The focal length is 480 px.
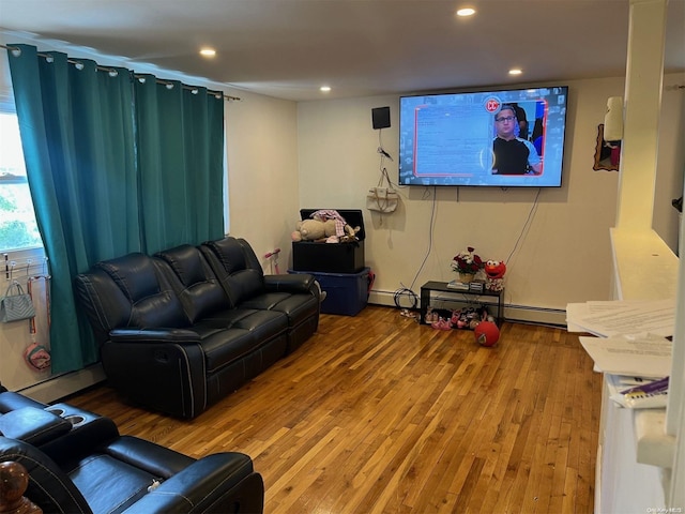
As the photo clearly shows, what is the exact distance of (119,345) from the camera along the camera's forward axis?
3051 millimetres

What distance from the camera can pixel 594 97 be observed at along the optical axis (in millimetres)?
4348

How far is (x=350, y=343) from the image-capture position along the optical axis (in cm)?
438

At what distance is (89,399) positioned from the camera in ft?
10.8

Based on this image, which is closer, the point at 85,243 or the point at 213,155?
the point at 85,243

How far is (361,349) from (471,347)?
0.98m

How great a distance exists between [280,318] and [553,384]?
208 centimetres

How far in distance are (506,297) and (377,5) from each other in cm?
349

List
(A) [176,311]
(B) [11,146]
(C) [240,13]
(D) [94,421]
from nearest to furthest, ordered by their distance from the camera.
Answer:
(D) [94,421] → (C) [240,13] → (B) [11,146] → (A) [176,311]

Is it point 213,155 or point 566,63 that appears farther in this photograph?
point 213,155

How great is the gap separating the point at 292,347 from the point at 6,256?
2.08 metres

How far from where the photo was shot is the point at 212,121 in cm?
431

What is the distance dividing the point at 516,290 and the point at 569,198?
1043 mm

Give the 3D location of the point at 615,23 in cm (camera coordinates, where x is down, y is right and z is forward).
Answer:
(-127, 149, 262)

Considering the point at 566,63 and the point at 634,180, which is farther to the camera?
the point at 566,63

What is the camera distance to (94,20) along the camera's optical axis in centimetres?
258

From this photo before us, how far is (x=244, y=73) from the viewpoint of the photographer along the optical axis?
3941 mm

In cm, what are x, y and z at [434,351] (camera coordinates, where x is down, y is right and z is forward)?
(82, 79, 417)

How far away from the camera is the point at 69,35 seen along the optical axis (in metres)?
2.87

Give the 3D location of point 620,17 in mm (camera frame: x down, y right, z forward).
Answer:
(-1252, 1454, 2520)

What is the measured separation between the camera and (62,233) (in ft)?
10.0

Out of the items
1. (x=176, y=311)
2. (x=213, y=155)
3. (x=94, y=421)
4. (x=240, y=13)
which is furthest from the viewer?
(x=213, y=155)

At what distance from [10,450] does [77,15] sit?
7.39 feet
